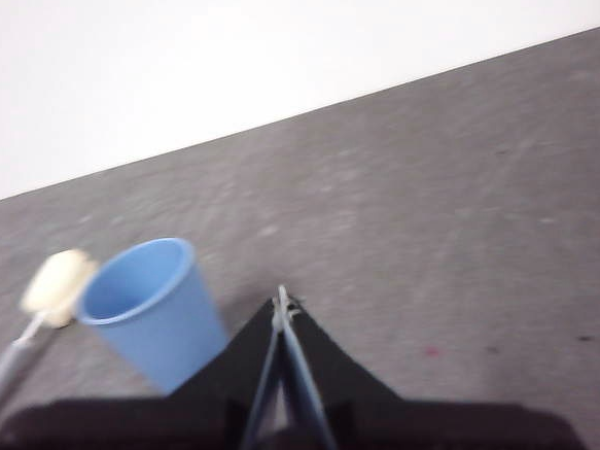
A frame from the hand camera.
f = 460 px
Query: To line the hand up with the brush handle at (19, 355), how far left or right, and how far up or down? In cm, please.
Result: The offset is 25.5 cm to the left and 21.5 cm down.
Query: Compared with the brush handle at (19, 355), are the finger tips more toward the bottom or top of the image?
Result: The finger tips are closer to the top edge than the brush handle at (19, 355).
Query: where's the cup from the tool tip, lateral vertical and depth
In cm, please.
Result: The fingertips need to go 7.3 cm to the left, 9.7 cm down and 12.8 cm forward.
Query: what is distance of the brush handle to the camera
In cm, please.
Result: Close to 45.4 cm.
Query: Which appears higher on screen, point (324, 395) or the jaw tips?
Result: In the shot, the jaw tips appear higher than point (324, 395).
